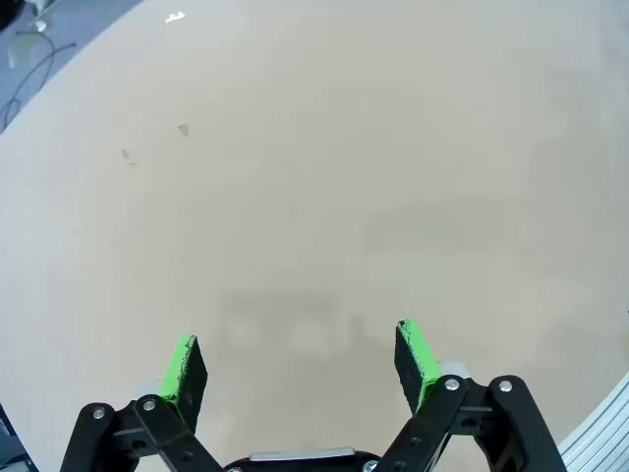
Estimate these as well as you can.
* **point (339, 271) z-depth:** 0.26 metres.
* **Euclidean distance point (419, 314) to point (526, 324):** 0.09 metres.
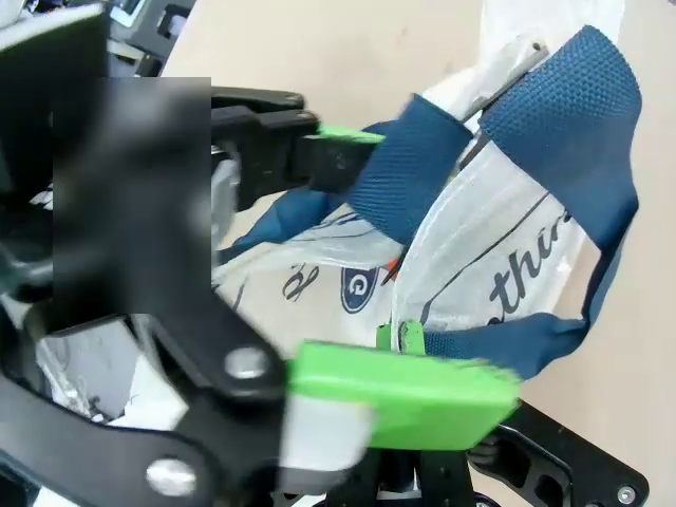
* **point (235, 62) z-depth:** 0.42 metres.
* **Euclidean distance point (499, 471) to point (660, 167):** 0.34 metres.
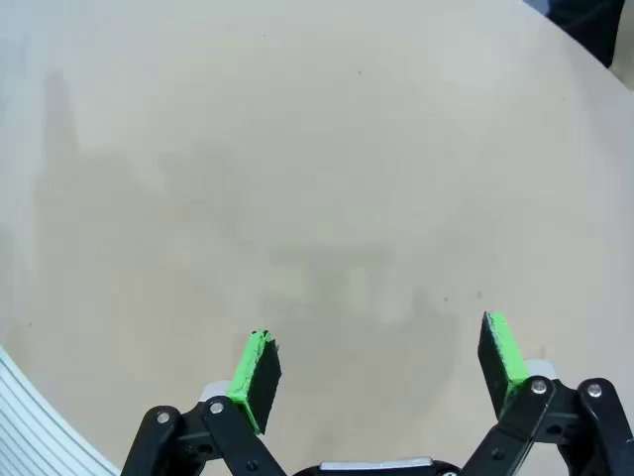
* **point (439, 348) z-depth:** 0.25 metres.
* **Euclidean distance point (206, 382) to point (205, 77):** 0.24 metres.
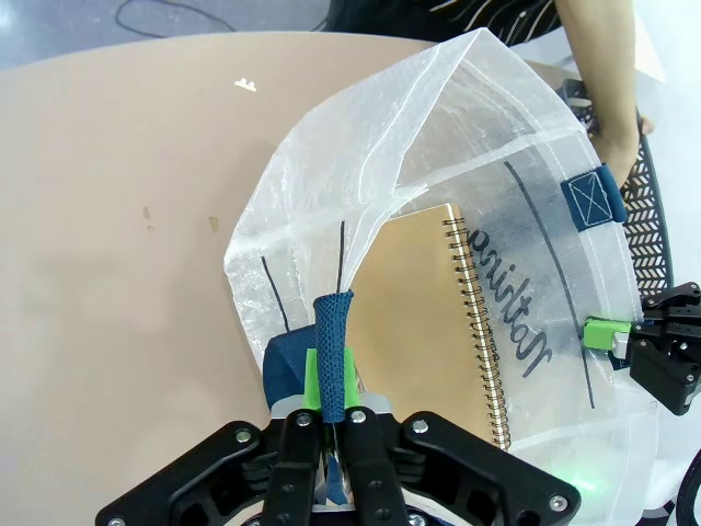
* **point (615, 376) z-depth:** 0.26 metres.
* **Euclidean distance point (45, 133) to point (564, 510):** 0.41 metres.
